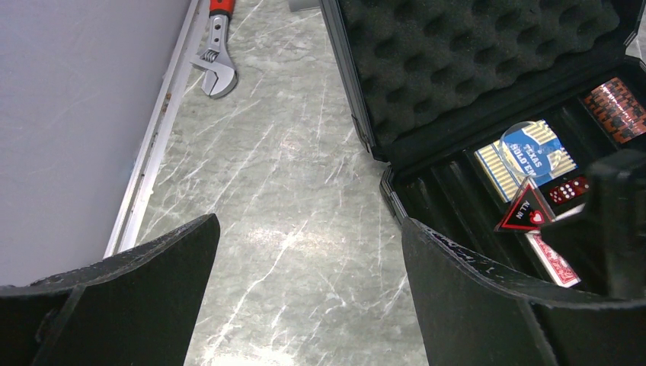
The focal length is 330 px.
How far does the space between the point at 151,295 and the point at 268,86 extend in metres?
0.382

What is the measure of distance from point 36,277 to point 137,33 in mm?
307

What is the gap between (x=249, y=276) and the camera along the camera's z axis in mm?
378

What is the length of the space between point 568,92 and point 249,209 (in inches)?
15.36

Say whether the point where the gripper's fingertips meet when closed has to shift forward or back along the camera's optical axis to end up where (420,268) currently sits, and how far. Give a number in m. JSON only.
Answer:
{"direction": "back", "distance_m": 0.029}

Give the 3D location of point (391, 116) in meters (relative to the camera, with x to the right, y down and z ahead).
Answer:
(0.070, -0.069, 0.329)

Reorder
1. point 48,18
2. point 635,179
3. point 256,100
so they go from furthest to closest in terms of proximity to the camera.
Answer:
point 256,100, point 48,18, point 635,179

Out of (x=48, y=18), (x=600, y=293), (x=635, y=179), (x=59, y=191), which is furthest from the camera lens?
(x=59, y=191)

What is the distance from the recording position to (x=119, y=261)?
0.292 ft

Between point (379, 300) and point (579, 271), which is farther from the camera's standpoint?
point (379, 300)

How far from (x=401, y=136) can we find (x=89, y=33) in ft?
1.166

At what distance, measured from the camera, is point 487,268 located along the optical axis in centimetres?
8.7

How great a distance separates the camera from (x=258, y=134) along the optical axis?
1.381ft

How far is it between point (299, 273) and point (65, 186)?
276mm

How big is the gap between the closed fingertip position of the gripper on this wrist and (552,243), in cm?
19.9

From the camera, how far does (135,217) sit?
1.336 feet

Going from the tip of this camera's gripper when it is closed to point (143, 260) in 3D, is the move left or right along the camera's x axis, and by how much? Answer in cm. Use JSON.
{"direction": "left", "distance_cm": 4.3}

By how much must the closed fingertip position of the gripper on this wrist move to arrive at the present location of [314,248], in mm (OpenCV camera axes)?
(-3, 56, 232)

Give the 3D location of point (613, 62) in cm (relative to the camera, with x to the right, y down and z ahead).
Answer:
(32.0, -13.4, 35.7)

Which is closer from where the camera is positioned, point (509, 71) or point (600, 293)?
point (600, 293)

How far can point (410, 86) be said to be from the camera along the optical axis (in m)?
0.319

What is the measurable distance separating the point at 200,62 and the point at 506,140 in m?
0.400

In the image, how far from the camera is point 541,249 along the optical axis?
0.341 metres

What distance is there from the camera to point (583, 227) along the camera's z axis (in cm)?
20.3

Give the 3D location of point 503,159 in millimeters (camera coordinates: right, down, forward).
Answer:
(201, -28, 361)

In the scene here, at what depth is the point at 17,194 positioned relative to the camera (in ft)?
1.019
